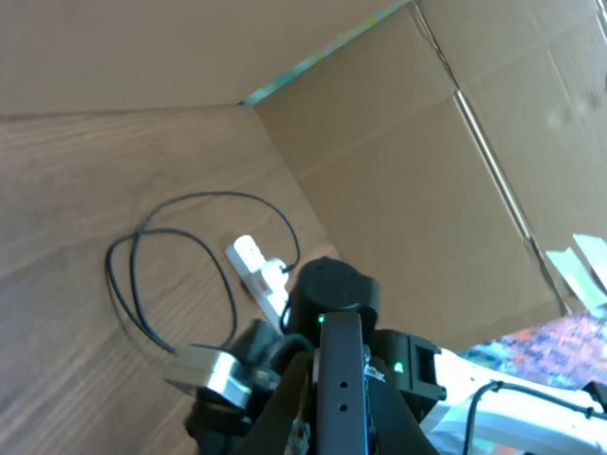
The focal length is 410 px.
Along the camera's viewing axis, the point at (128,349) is 486 mm out.
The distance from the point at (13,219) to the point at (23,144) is 99 mm.
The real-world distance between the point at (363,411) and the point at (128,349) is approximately 474 mm.
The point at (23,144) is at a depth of 495 mm.
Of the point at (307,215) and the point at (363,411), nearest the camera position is the point at (363,411).
